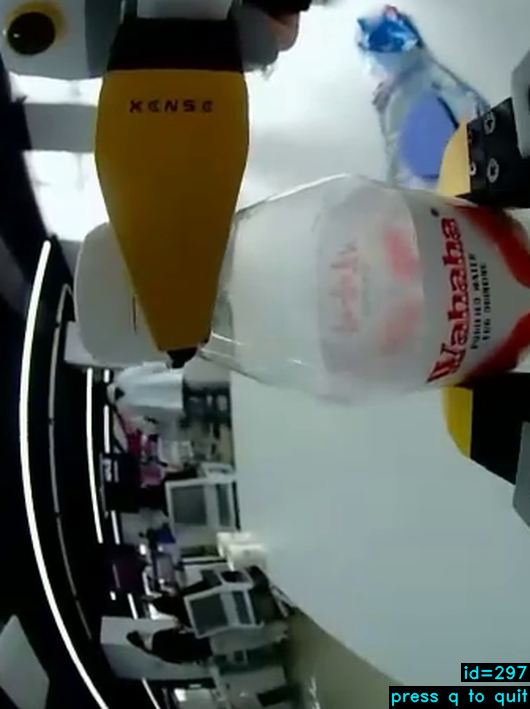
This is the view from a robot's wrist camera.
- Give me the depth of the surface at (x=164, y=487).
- 2.31 metres
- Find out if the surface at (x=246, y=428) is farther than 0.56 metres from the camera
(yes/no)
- Yes
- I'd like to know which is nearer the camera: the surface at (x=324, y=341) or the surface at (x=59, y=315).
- The surface at (x=324, y=341)
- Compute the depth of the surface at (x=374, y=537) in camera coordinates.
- 0.35 metres
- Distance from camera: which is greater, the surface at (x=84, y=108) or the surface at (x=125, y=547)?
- The surface at (x=125, y=547)
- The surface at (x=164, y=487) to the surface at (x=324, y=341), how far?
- 2.58 metres
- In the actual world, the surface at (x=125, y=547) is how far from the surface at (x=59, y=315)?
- 3.68 metres
